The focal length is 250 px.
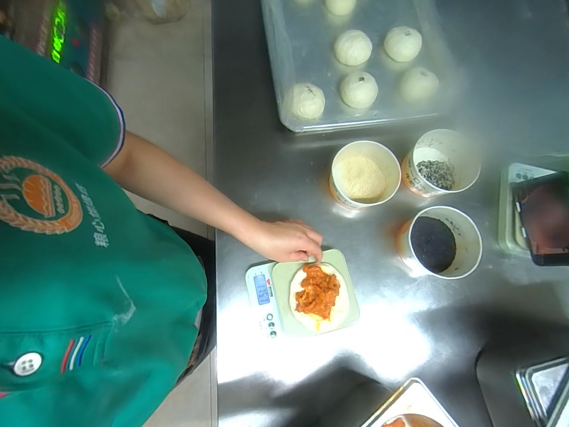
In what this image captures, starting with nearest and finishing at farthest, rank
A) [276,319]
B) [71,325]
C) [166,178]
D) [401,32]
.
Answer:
[71,325] → [166,178] → [276,319] → [401,32]

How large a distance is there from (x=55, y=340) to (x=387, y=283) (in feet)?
1.61

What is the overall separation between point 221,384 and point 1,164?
0.45 metres

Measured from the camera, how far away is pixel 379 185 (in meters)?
0.52

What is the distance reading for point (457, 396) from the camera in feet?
1.47

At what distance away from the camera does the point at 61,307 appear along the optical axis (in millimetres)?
153

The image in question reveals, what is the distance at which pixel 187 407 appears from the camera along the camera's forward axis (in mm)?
1108

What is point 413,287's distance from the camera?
49.6 centimetres

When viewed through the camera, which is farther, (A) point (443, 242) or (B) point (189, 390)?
(B) point (189, 390)

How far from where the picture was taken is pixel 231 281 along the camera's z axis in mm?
486

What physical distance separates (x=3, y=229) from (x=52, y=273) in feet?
0.11

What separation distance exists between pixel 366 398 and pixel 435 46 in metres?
0.75

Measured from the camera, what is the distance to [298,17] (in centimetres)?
61.8

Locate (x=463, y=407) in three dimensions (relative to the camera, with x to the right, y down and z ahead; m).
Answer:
(0.317, 0.344, 0.444)

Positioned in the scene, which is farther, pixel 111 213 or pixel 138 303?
pixel 111 213

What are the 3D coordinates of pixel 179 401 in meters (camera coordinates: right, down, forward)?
(-0.464, 0.828, 1.103)

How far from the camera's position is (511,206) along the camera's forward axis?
0.51 metres

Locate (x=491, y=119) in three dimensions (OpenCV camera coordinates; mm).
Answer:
(435, -198, 527)

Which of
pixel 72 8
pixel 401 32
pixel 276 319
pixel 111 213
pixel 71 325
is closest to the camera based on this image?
pixel 71 325

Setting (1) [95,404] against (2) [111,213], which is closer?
(1) [95,404]

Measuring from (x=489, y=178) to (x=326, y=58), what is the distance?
45.4 centimetres

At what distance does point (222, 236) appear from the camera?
1.666 feet

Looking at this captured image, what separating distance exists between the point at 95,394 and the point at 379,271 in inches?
18.24
